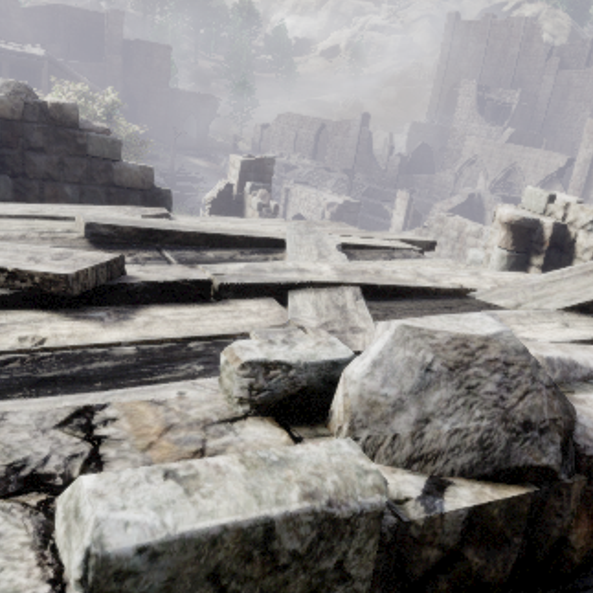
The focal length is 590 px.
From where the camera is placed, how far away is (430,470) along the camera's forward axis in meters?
1.32

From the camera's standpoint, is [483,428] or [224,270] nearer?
[483,428]

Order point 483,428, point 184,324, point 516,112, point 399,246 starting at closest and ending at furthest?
point 483,428 → point 184,324 → point 399,246 → point 516,112

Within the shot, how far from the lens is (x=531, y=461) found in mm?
1311

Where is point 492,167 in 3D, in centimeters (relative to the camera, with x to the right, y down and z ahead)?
(1664, -1079, 4809)

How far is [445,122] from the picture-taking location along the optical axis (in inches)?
2779

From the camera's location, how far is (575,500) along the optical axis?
139 centimetres

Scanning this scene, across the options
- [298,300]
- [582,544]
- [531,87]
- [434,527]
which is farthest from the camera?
[531,87]

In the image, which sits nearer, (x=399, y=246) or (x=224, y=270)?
(x=224, y=270)

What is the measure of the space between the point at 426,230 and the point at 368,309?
75.2ft

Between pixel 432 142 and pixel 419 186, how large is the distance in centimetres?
1914

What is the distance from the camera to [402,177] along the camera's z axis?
182ft

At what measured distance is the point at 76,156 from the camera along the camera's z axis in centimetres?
1006

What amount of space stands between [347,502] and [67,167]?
10091 millimetres

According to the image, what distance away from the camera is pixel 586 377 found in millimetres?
2054

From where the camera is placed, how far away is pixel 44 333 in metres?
3.35

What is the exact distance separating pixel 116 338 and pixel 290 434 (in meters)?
2.19

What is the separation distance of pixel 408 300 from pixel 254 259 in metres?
1.60

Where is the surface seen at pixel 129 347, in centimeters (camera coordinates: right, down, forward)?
(-90, 28, 333)

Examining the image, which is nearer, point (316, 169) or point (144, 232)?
point (144, 232)

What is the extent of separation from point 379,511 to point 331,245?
4992 millimetres

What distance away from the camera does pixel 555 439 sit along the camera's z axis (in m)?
1.35

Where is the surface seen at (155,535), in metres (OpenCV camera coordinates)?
(-0.21, 0.36, 0.90)
